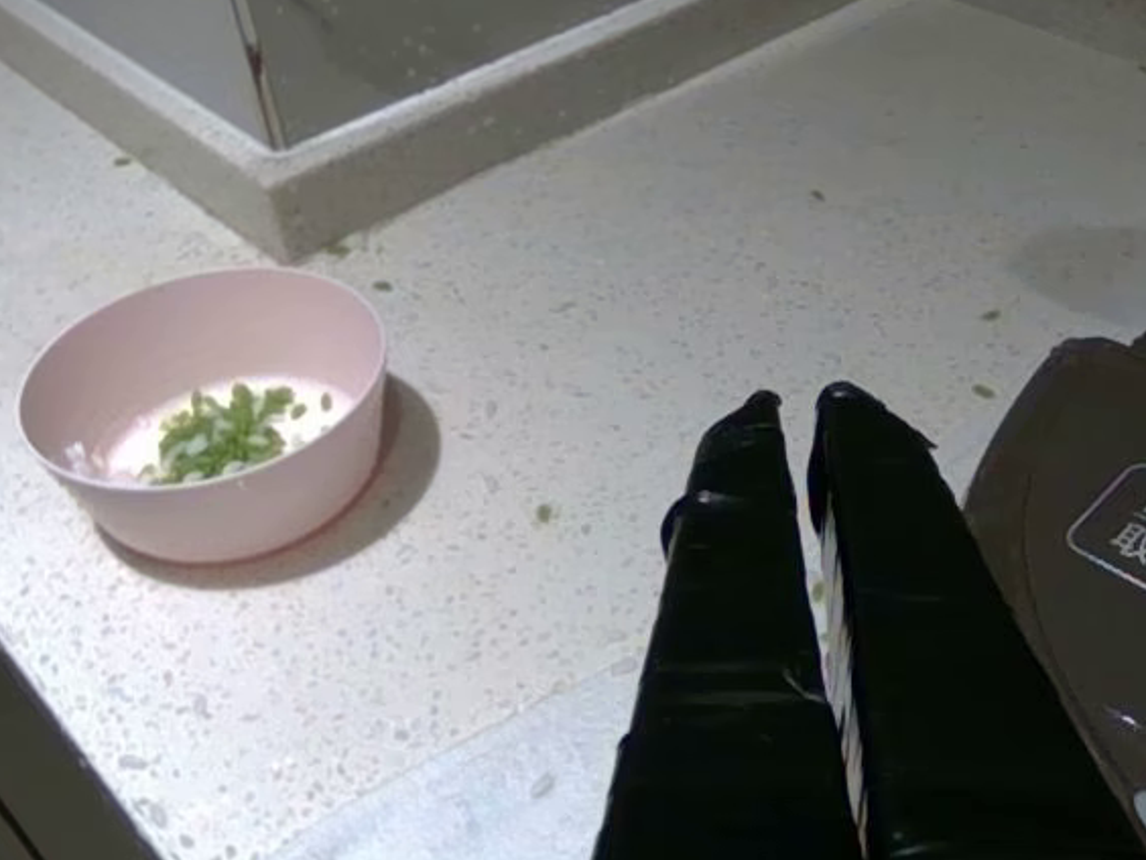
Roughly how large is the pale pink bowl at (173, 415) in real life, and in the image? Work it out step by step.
True size ≈ 12.3 cm
Endpoints: (19, 415), (380, 415)
Size in the image = 380 - 19 = 361 px
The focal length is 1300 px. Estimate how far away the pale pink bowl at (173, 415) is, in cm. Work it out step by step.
Distance from the camera = focal length · true size / size in the image = 1300 · 12.3 / 361 = 44.3 cm
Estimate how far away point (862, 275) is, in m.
0.541
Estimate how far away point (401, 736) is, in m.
0.383
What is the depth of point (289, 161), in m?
0.539
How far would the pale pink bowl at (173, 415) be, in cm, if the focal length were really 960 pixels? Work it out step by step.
Distance from the camera = focal length · true size / size in the image = 960 · 12.3 / 361 = 32.7 cm
